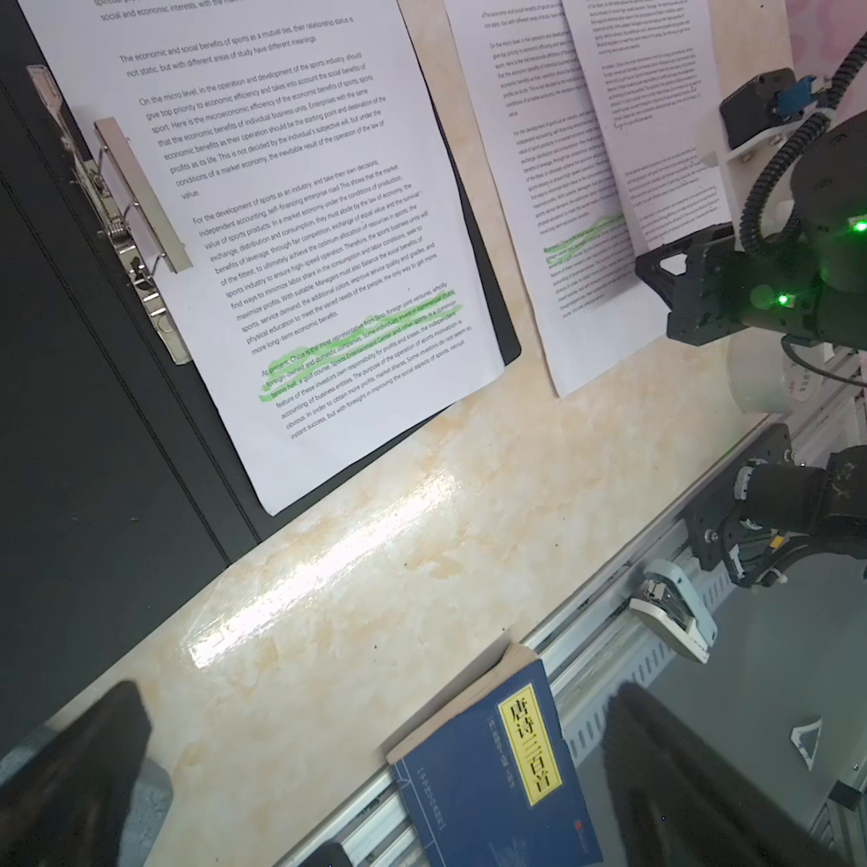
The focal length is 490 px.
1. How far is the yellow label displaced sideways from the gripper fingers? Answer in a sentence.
I'd say 11.3 cm right.
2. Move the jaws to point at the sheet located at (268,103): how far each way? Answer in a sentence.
I'd say 5.6 cm left and 12.1 cm up.
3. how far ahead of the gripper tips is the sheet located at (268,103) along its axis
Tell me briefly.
26.7 cm in the pointing direction.
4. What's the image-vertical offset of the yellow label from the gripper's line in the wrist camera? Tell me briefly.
24.8 cm down relative to the gripper axis.
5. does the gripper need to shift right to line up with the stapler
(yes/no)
yes
